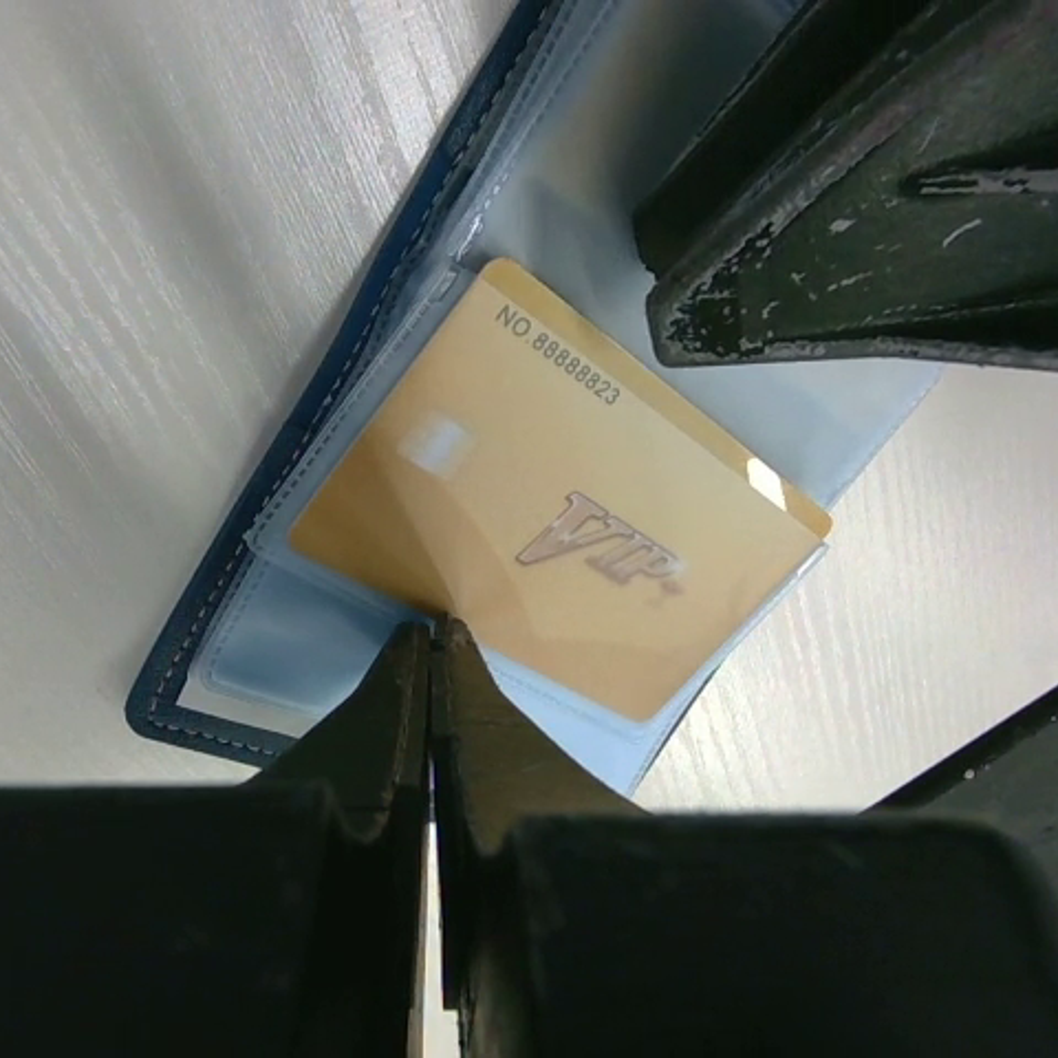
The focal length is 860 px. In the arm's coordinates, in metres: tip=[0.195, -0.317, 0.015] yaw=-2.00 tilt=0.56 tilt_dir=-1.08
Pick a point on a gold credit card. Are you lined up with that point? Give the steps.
Gold credit card: at (534, 490)
Going straight down, the gripper lands at: (422, 628)
Gap right in the picture ≈ 0.016 m
Gap up in the picture ≈ 0.027 m
Picture right, in the arm's axes = (cos(yaw), sin(yaw)) = (cos(-2.00), sin(-2.00)) = (-0.416, -0.909)
Picture up, in the arm's axes = (-sin(yaw), cos(yaw)) = (0.909, -0.416)
Move = gap right × picture right + gap up × picture up = 0.016 × (-0.416, -0.909) + 0.027 × (0.909, -0.416) = (0.018, -0.026) m
Goal = tip + move = (0.195, -0.317) + (0.018, -0.026) = (0.213, -0.343) m
Length of the move = √(0.018² + (-0.026)²) = 0.032 m
Lined up (within 0.02 m)? 0.032 ≥ 0.02, so no
